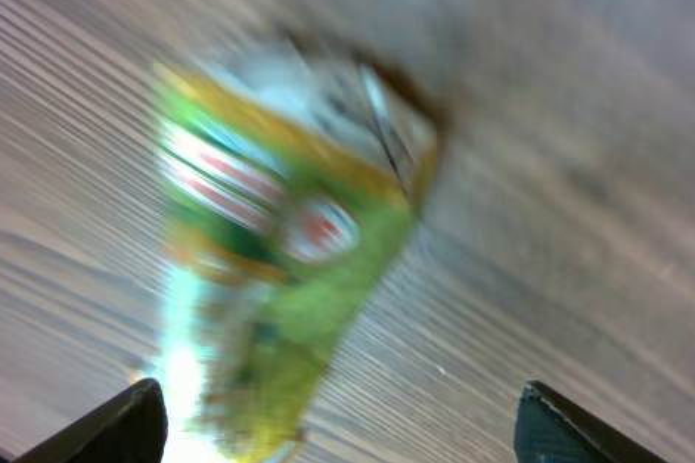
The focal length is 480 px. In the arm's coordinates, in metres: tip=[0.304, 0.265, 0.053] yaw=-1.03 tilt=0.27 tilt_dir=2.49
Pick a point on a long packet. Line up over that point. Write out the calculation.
Long packet: at (298, 148)
Spot straight below the gripper: (377, 284)
Gap right in the picture ~ -0.017 m
Gap up in the picture ~ 0.041 m
Picture right, in the arm's axes = (cos(yaw), sin(yaw)) = (cos(-1.03), sin(-1.03)) = (0.515, -0.857)
Picture up, in the arm's axes = (-sin(yaw), cos(yaw)) = (0.857, 0.515)
Move = gap right * picture right + gap up * picture up = -0.017 * (0.515, -0.857) + 0.041 * (0.857, 0.515) = (0.026, 0.036) m
Goal = tip + move = (0.304, 0.265) + (0.026, 0.036) = (0.330, 0.301) m
Length of the move = sqrt(0.026**2 + 0.036**2) = 0.044 m
Lined up to begin with (within 0.02 m)? 0.044 >= 0.02, so no
